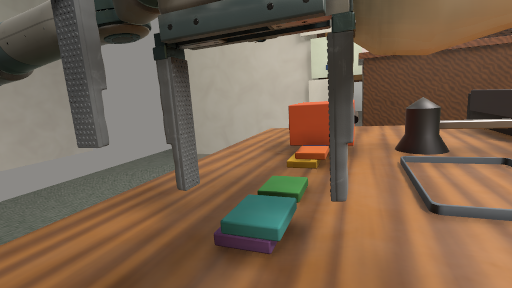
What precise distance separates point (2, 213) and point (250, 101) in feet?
9.691

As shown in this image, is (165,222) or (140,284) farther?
(165,222)

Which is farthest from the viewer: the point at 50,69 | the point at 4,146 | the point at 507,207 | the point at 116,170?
the point at 50,69

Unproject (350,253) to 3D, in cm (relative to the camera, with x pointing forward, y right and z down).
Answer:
(19.5, 7.1, 8.2)

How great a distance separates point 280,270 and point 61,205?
3127 mm

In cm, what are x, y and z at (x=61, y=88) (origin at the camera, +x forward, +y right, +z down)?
(521.7, -388.8, -111.0)

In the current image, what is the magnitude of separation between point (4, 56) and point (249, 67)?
131.47 inches

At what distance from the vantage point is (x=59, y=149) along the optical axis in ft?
17.003

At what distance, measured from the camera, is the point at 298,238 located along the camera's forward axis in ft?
0.721

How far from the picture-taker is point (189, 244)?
0.222 m

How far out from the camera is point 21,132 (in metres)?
4.594

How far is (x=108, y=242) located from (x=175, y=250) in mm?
69

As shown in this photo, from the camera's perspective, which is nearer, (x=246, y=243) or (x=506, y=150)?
(x=246, y=243)

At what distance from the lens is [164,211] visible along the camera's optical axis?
0.293 m

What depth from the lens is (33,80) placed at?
15.631 ft

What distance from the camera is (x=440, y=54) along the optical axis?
78.75 inches

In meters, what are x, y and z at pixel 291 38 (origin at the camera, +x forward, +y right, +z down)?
(3.414, 0.464, -1.380)

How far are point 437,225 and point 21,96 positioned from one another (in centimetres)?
618.6

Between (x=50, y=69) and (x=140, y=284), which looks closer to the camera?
(x=140, y=284)

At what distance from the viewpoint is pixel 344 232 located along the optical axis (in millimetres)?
224

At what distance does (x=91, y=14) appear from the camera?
0.638 ft

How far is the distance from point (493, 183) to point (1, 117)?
6065mm

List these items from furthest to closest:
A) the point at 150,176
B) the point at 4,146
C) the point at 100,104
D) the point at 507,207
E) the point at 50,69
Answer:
1. the point at 50,69
2. the point at 4,146
3. the point at 150,176
4. the point at 507,207
5. the point at 100,104
